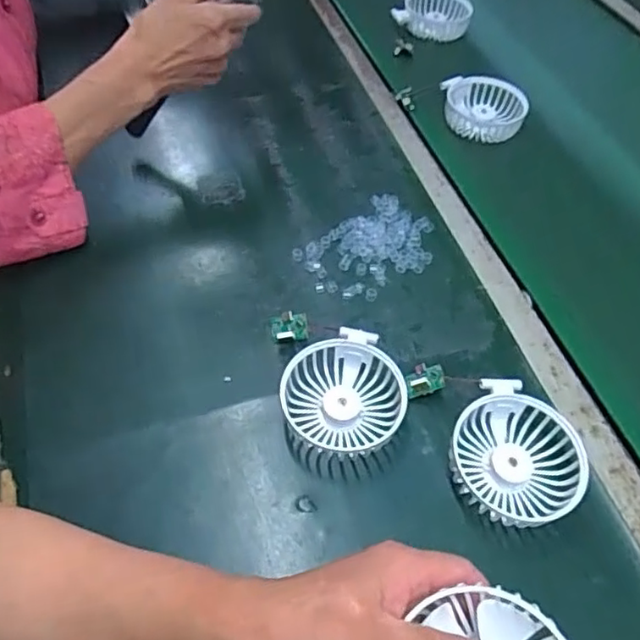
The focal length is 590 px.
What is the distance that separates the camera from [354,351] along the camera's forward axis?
0.455m

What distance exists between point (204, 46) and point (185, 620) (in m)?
0.446

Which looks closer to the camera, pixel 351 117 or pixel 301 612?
pixel 301 612

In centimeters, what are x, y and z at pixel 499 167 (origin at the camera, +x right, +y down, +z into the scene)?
(23.0, -19.6, 76.0)

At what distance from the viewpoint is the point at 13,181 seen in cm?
46.7

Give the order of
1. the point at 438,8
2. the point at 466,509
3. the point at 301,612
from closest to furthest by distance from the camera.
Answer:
the point at 301,612, the point at 466,509, the point at 438,8

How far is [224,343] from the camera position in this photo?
0.489 meters

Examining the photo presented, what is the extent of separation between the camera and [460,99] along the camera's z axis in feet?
2.242

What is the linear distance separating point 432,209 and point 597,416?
0.242 m

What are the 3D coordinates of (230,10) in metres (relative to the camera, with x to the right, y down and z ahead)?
(-0.079, -0.274, 0.526)

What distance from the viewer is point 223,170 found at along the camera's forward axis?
61.1 centimetres

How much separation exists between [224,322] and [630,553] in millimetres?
339

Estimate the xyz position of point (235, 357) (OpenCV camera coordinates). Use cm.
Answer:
(-6.8, 3.1, 48.1)

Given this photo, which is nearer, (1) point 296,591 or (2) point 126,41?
(1) point 296,591

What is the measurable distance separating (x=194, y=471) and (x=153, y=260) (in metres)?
0.216

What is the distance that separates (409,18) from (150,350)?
1.916 feet

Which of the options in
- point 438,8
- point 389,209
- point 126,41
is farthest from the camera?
point 438,8

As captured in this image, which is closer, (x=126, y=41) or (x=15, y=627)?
(x=15, y=627)

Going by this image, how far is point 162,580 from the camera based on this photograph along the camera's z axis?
306mm

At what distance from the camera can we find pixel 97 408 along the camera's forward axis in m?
0.443

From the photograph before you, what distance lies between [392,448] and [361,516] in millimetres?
55

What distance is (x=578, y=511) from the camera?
39.6 centimetres

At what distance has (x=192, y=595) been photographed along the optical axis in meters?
0.298
